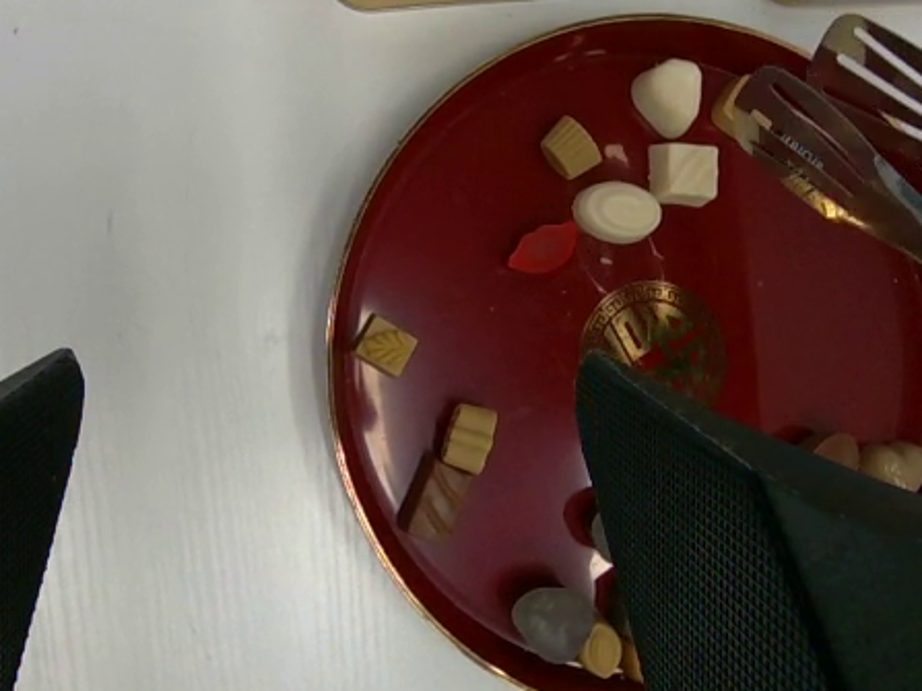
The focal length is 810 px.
For alignment with the gripper, which side of the frame should the red round plate at <824, 331> be shifted toward?
left
Does forward motion of 300 mm put the gripper's fingertips on the near side of the point level with the red round plate at <824, 331>?
no
